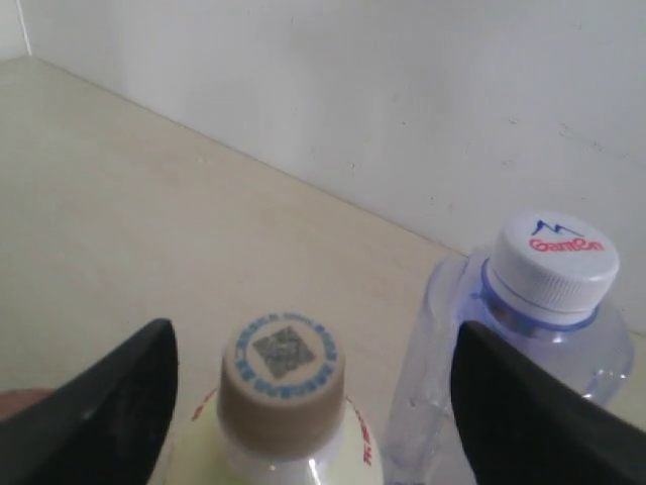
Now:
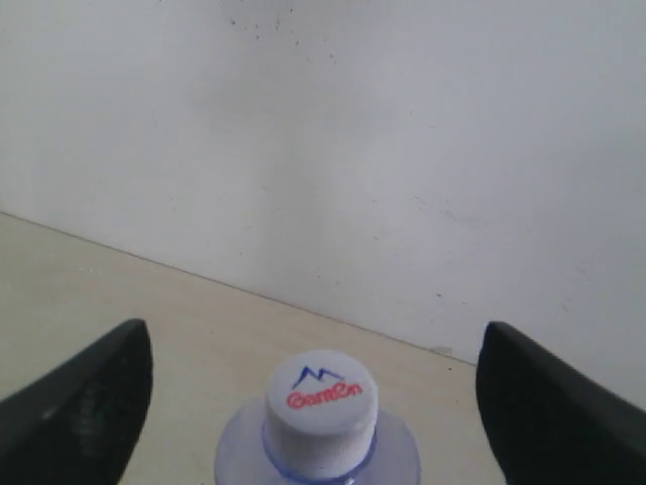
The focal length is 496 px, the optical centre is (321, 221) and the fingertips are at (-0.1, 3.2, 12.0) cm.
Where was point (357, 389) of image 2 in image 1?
[598, 246]
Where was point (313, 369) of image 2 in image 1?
[548, 223]
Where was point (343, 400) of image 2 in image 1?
[586, 252]
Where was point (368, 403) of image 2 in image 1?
[612, 262]
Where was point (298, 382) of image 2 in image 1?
[536, 231]
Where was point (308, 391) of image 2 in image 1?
[548, 240]
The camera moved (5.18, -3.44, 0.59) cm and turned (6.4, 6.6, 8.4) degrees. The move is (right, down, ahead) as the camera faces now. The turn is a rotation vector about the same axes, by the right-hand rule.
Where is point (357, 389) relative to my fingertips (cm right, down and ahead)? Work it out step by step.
Match in image 1: (598, 246)
Lens distortion: small
Without the rotation = (598, 246) rotated by (-6.4, -6.6, -8.4) degrees = (534, 264)
Shift in x = 534 - 357 = 177 px
Pixels from centre = 534 - 321 = 213 px
Depth = (focal length * move right - pixels from centre * move ahead) / shift = (496 * 5.18 - 213 * 0.59) / 177 = (2569.28 - 125.67) / 177 = 2443.61 / 177 = 13.8 cm
Right of the camera = (x - centre x) * depth / focal length = (357 - 321) * 13.8 / 496 = 1.0 cm
Down from the camera = (y - centre y) * depth / focal length = (389 - 221) * 13.8 / 496 = 4.7 cm
Offset = (right, down, depth) - fingertips = (1.0, 4.7, 13.8) - (-0.1, 3.2, 12.0) = (1.1, 1.5, 1.8) cm
Is that point where the fingertips would close? no
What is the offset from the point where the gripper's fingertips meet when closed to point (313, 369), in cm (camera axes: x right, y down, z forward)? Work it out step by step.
Match in image 1: (548, 223)
Lens distortion: small
Without the rotation = (548, 223) rotated by (-6.4, -6.6, -8.4) degrees = (485, 249)
Shift in x = 485 - 313 = 172 px
Pixels from centre = 485 - 321 = 164 px
Depth = (focal length * move right - pixels from centre * move ahead) / shift = (496 * 5.18 - 164 * 0.59) / 172 = (2569.28 - 96.76) / 172 = 2472.52 / 172 = 14.4 cm
Right of the camera = (x - centre x) * depth / focal length = (313 - 321) * 14.4 / 496 = -0.2 cm
Down from the camera = (y - centre y) * depth / focal length = (369 - 221) * 14.4 / 496 = 4.3 cm
Offset = (right, down, depth) - fingertips = (-0.2, 4.3, 14.4) - (-0.1, 3.2, 12.0) = (-0.1, 1.1, 2.4) cm
Is that point where the fingertips would close? no
